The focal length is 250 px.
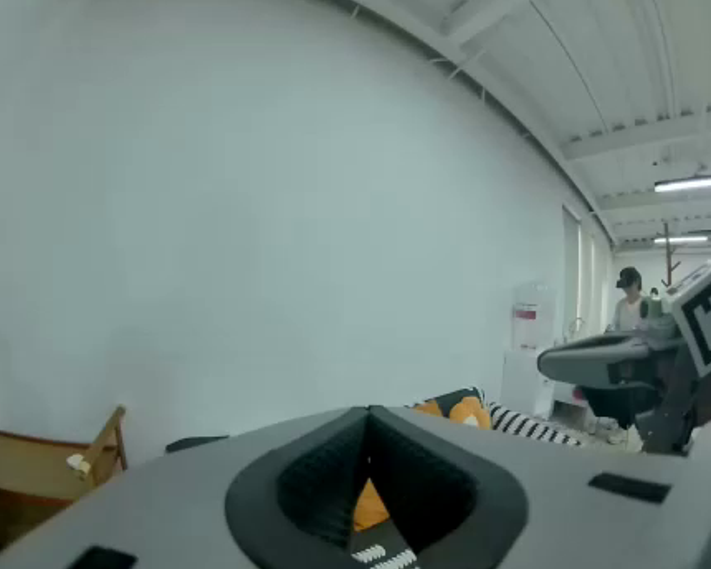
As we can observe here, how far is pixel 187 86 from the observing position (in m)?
0.691

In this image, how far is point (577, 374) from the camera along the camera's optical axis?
0.155m

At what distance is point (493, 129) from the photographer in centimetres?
156.2

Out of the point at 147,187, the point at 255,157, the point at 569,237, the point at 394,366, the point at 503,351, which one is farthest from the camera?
the point at 569,237

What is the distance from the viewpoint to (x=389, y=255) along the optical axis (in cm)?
108.3

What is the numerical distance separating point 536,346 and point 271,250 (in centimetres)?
165.0

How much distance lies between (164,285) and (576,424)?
3164mm

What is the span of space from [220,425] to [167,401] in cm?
19.7

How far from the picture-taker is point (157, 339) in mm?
675

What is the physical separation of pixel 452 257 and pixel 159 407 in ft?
4.671

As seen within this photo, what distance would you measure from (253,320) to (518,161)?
2.237m

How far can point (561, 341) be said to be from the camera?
201.3 centimetres

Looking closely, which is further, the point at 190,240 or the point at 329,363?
the point at 329,363

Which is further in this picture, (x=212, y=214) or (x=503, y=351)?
(x=503, y=351)

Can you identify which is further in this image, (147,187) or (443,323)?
(443,323)

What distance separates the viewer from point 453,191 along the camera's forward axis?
1.300 meters

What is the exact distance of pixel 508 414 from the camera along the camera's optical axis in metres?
1.145

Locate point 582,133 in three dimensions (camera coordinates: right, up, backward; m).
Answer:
(2.195, 1.514, -1.670)

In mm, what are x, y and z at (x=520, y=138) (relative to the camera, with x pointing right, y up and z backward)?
(1442, 1321, -1777)

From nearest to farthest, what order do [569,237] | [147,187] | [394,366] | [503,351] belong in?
[147,187], [394,366], [503,351], [569,237]

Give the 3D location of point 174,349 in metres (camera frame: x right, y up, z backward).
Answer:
(-0.583, -0.206, -0.699)

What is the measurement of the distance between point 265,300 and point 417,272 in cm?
69.1

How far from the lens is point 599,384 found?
13.9cm
